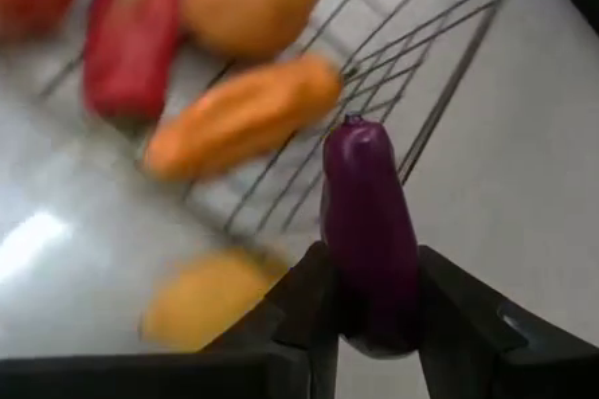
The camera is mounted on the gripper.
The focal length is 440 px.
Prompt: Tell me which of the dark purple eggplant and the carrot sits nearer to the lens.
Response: the dark purple eggplant

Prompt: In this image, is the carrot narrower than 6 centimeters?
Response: yep

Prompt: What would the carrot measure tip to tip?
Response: around 12 centimeters

